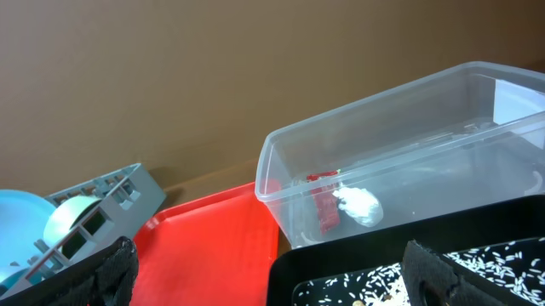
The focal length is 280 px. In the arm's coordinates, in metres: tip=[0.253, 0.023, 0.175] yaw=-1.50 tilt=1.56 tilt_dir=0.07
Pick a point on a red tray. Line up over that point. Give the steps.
Red tray: at (207, 241)
Spot straight below the gripper: below the image
Gap right in the image ≈ -0.184 m
Gap up in the image ≈ 0.262 m
Image right, in the arm's axes = (cos(yaw), sin(yaw)) = (cos(-1.50), sin(-1.50)) = (0.071, -0.997)
Image up, in the arm's axes = (-sin(yaw), cos(yaw)) = (0.997, 0.071)
Move = gap right × image right + gap up × image up = -0.184 × (0.071, -0.997) + 0.262 × (0.997, 0.071) = (0.248, 0.202) m
Goal = tip + move = (0.253, 0.023) + (0.248, 0.202) = (0.501, 0.225) m
Length of the move = √(0.248² + 0.202²) = 0.320 m
Lined up before the move (within 0.02 m)? 0.320 ≥ 0.02, so no
